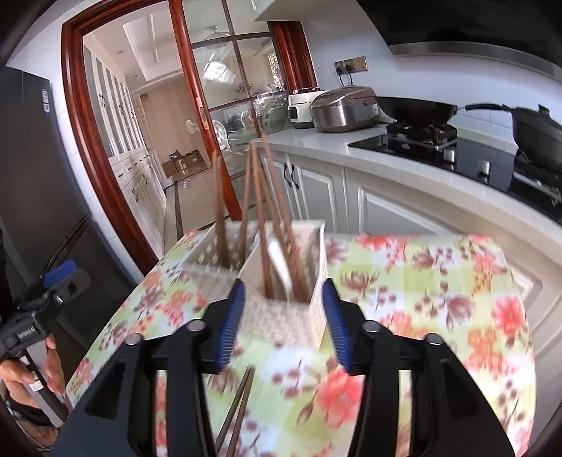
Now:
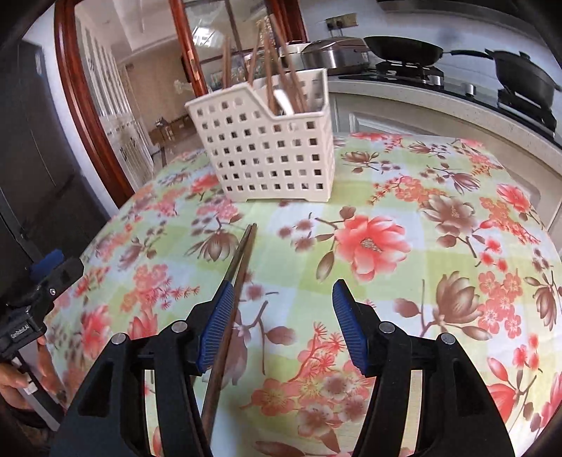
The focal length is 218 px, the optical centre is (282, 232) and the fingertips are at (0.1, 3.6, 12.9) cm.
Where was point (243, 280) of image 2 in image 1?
[243, 416]
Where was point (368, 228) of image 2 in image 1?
[347, 384]
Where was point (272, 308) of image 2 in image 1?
[262, 441]
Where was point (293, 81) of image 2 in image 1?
[288, 236]
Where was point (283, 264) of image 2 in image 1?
[273, 408]
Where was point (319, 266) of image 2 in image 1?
[300, 414]
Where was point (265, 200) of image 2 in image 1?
[263, 337]
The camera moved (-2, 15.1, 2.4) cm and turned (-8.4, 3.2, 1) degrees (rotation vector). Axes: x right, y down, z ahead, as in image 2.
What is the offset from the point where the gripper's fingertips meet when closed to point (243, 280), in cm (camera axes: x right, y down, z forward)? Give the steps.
Match in image 1: (243, 416)
Lens distortion: too large to triangulate
Depth ≈ 19.5 cm
Right of the camera ≈ -3.6 cm
Down from the camera ≈ 4.5 cm
Offset = (right, down, depth) - fingertips = (-3.6, 4.5, 19.5) - (0.1, 3.6, 12.9) = (-3.7, 0.9, 6.6) cm
Between the fingers? no
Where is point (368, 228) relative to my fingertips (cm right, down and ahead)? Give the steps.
Match in image 1: (347, 384)
Lens distortion: too large to triangulate
Depth ≈ 21.0 cm
Right of the camera ≈ 8.8 cm
Down from the camera ≈ -0.4 cm
Offset = (right, down, depth) - fingertips = (8.8, -0.4, 21.0) - (0.1, 3.6, 12.9) = (8.7, -4.0, 8.1) cm
Between the fingers? no
